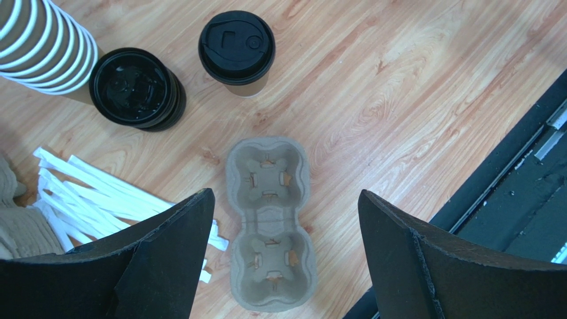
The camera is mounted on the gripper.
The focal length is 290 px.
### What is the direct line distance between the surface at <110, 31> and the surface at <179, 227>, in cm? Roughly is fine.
Approximately 45 centimeters.

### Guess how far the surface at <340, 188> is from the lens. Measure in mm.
Looks like 407 millimeters.

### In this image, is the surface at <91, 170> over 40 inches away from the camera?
no

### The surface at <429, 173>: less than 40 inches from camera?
yes

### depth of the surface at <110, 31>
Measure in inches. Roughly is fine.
Close to 17 inches.

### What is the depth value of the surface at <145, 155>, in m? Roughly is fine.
It's roughly 0.41 meters from the lens.

